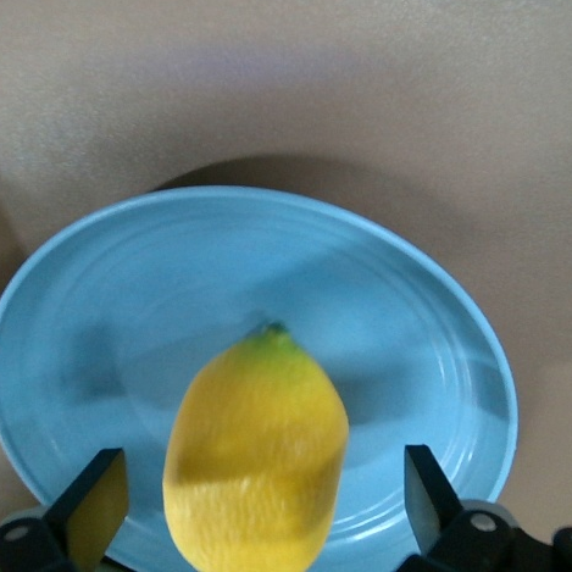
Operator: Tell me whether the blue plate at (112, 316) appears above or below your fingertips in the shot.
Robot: In the shot, the blue plate at (112, 316) is above the fingertips.
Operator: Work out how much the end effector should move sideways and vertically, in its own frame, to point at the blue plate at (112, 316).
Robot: The alignment correction needed for the blue plate at (112, 316) in the tool frame is 6.4 centimeters left and 4.2 centimeters up.
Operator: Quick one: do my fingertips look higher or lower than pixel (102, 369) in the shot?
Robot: The fingertips are lower in the shot.
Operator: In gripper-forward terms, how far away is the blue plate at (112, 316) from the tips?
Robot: In the pointing direction, the distance still to close between the jaws and the blue plate is 3.2 centimeters.
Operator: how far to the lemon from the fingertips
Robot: Distance from the fingertips to the lemon: 1.2 centimeters.
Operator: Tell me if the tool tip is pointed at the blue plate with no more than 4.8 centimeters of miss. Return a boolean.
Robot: False
